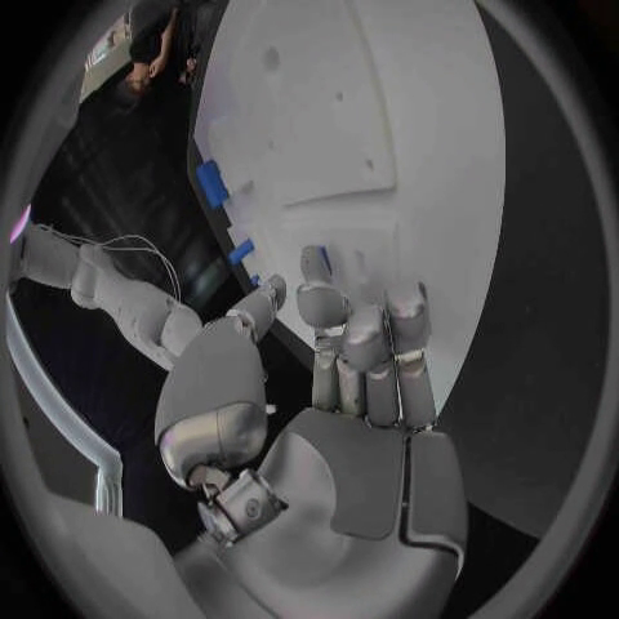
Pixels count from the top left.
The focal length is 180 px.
<question>What depth does the camera see the surface at (250, 240) at? (in inches) Format: JSON</question>
<answer>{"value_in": 9.4}</answer>
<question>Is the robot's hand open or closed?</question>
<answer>The hand is open, with its fingers extended.</answer>
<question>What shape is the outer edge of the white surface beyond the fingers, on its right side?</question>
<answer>Curved</answer>
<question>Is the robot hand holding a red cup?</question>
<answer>No, it isn't.</answer>
<question>How far is the spot @ (348, 116) from the surface at (424, 257)? (in inches) Format: JSON</question>
<answer>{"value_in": 2.8}</answer>
<question>How far does the surface at (454, 353) lie from the point of view of this shot? (in inches) Format: JSON</question>
<answer>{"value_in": 3.8}</answer>
<question>please estimate depth for the spot @ (348, 116)
(in inches) Format: JSON</question>
<answer>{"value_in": 2.5}</answer>
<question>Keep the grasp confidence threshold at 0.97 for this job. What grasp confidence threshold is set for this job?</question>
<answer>0.97</answer>
